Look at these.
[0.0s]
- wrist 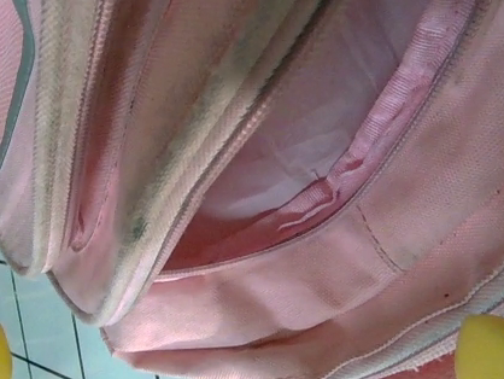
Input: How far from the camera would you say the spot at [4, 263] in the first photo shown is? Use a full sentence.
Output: The image puts the spot at [4, 263] in the first photo shown at a depth of 18.1 inches.
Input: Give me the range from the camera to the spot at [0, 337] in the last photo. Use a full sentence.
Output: Measured from the camera, the spot at [0, 337] in the last photo is 3.5 inches away.
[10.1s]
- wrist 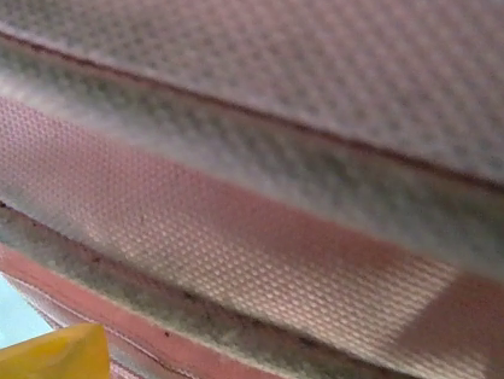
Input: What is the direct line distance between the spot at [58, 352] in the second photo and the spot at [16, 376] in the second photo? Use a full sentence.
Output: The real-world distance between the spot at [58, 352] in the second photo and the spot at [16, 376] in the second photo is approximately 0.3 inches.
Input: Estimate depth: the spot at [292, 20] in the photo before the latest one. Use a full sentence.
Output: The estimated depth of the spot at [292, 20] in the photo before the latest one from the camera is 3.6 inches.
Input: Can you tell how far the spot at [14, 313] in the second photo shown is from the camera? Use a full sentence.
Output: The image puts the spot at [14, 313] in the second photo shown at a depth of 11.4 inches.
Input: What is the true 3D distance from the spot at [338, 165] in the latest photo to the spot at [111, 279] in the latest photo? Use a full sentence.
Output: The straight-line distance between the spot at [338, 165] in the latest photo and the spot at [111, 279] in the latest photo is 1.7 inches.
